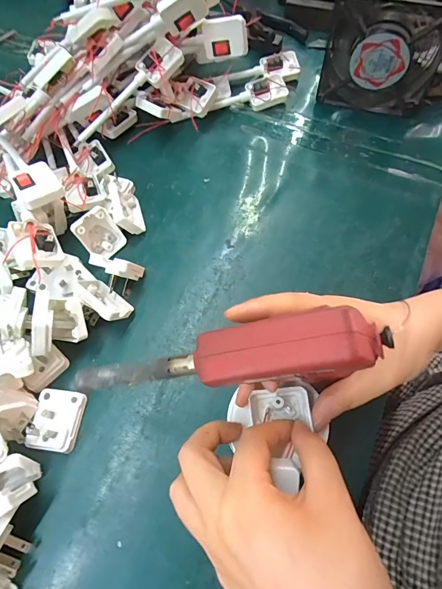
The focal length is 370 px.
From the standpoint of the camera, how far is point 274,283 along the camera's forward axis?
362mm

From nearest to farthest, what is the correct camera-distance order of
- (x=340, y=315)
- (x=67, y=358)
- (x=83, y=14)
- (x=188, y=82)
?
(x=340, y=315) → (x=67, y=358) → (x=83, y=14) → (x=188, y=82)

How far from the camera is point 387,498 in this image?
0.31 meters

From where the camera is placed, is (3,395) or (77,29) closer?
(3,395)

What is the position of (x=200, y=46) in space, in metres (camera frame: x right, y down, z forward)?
(-0.024, -0.293, 0.433)

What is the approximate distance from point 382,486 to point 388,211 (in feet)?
0.88

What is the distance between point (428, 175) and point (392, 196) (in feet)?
0.17

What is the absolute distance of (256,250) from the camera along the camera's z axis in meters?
0.38

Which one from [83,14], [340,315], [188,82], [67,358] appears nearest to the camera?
[340,315]

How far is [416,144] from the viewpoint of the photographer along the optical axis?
42.9cm

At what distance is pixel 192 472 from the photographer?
0.653 feet

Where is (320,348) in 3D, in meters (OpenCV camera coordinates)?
(0.045, 0.025, 0.166)

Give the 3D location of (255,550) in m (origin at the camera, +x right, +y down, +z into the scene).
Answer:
(0.015, 0.115, 0.164)

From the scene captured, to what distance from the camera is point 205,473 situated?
0.19 meters

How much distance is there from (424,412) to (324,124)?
0.35m

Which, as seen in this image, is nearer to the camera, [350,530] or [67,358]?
[350,530]

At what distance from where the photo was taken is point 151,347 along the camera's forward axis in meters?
0.34

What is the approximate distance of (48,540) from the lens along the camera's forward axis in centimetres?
27.8

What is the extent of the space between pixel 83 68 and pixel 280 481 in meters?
0.43

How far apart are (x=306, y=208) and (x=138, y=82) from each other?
0.23 metres

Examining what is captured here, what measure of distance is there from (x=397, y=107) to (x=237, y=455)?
44.7 cm

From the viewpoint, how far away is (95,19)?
14.38 inches

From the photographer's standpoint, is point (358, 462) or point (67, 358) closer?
point (67, 358)
